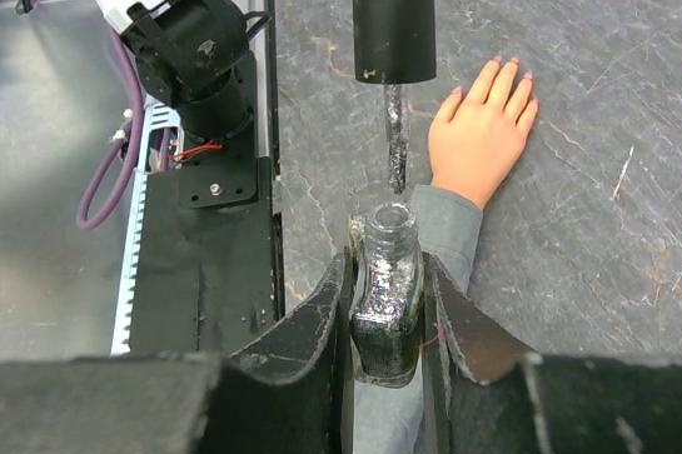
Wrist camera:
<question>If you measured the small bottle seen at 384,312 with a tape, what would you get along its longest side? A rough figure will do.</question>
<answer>Approx. 0.04 m</answer>
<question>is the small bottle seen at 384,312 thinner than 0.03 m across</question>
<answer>Yes</answer>
